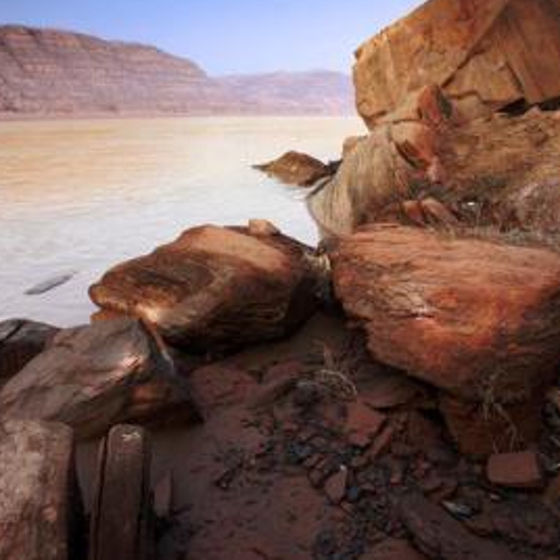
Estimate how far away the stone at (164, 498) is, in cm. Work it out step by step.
Opposite edges: (164, 473), (162, 519)
Real size: about 22.1 cm
Size in the image = sqrt((164 - 162)^2 + (519 - 473)^2) = 46 px
Focal length: about 560 px
Depth = focal length * real size / size in the image = 560 * 22.1 / 46 = 269.0 cm
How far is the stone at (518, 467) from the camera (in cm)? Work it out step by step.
Opposite edges: (485, 469), (543, 470)
Real size: about 25.9 cm
Size in the image = sqrt((543 - 485)^2 + (470 - 469)^2) = 58 px
Depth = focal length * real size / size in the image = 560 * 25.9 / 58 = 250.1 cm
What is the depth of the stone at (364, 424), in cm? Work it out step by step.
Opposite edges: (369, 406), (350, 442)
Real size: about 21.8 cm
Size in the image = sqrt((369 - 350)^2 + (442 - 406)^2) = 41 px
Depth = focal length * real size / size in the image = 560 * 21.8 / 41 = 297.8 cm
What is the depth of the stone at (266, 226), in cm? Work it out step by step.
Opposite edges: (247, 224), (281, 231)
Real size: about 32.7 cm
Size in the image = sqrt((281 - 247)^2 + (231 - 224)^2) = 35 px
Depth = focal length * real size / size in the image = 560 * 32.7 / 35 = 523.2 cm
